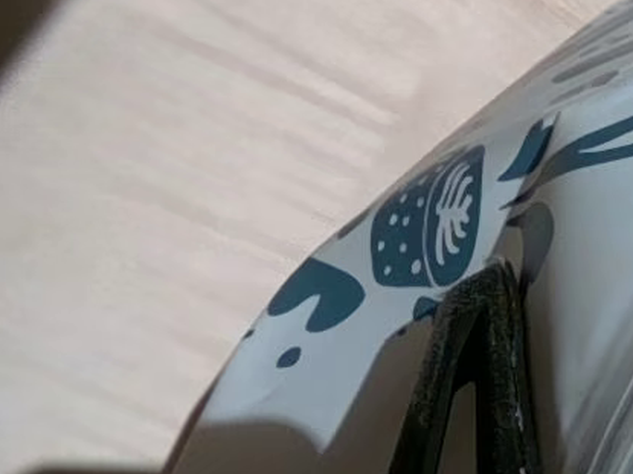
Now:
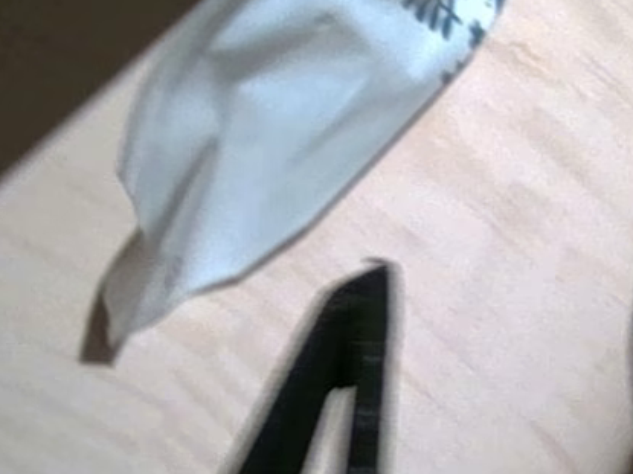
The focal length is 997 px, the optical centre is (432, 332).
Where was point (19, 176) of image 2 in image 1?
out of view
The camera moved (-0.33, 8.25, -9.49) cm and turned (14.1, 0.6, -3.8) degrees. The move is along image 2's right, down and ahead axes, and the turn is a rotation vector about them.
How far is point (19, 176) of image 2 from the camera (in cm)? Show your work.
Same point in image 1: out of view, so can't triangulate
Estimated depth ≈ 28.9 cm
